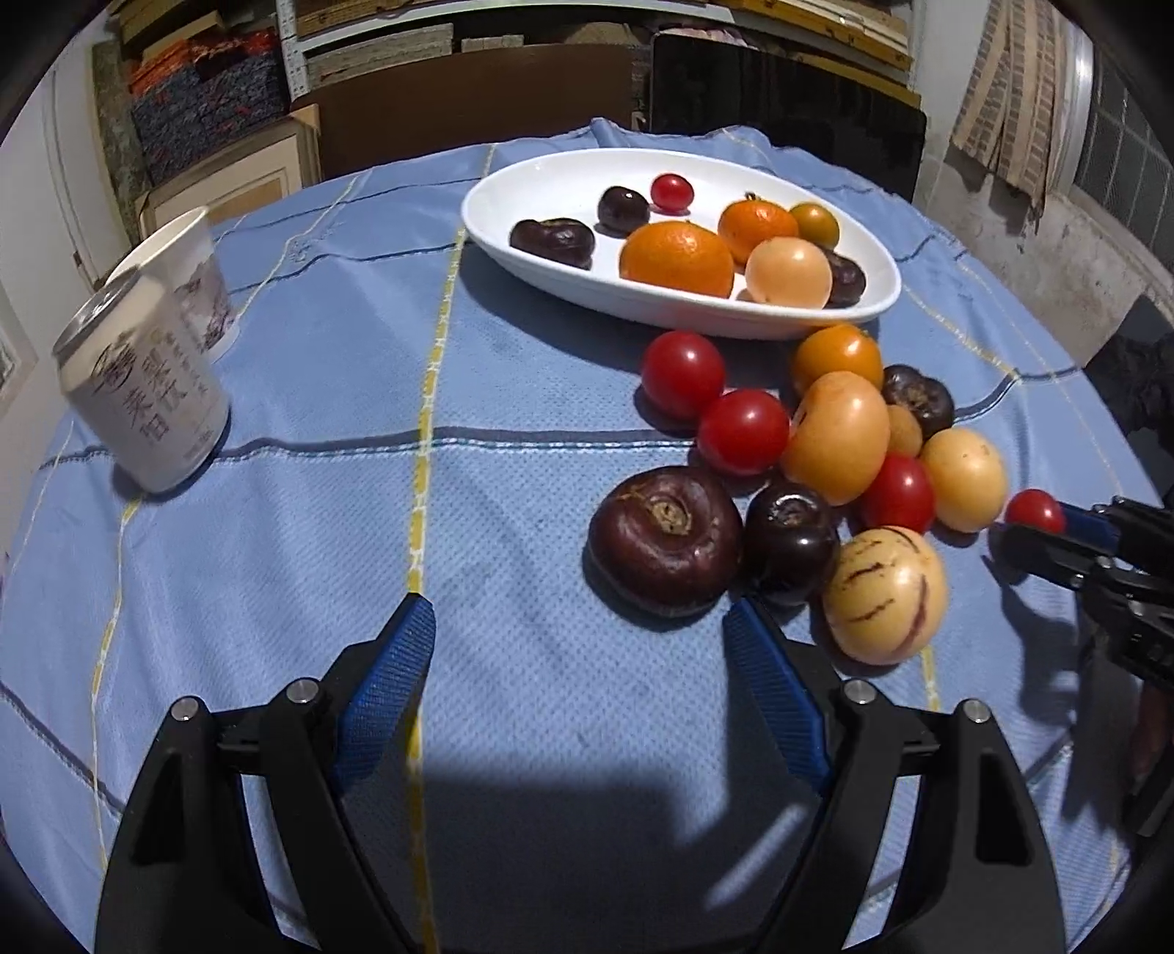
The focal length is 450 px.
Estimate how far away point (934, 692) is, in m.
0.101
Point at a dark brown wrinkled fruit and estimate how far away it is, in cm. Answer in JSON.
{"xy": [666, 534], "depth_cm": 11.2}
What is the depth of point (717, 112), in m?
2.006
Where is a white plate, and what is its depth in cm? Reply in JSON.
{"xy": [564, 183], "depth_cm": 27.1}
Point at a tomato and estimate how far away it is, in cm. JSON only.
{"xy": [743, 432], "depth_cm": 12.9}
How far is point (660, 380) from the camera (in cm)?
14.6
